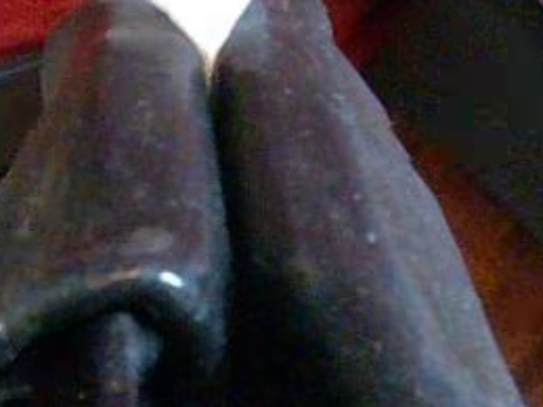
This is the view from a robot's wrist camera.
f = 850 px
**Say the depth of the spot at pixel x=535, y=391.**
72.5 centimetres

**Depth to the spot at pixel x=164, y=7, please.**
7.1 centimetres

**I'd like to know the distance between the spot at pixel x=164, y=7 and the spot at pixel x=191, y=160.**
1.9 centimetres

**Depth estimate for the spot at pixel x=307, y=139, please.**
6.2 centimetres

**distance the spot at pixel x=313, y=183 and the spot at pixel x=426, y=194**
1.2 centimetres

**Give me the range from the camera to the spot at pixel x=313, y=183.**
6.0 centimetres

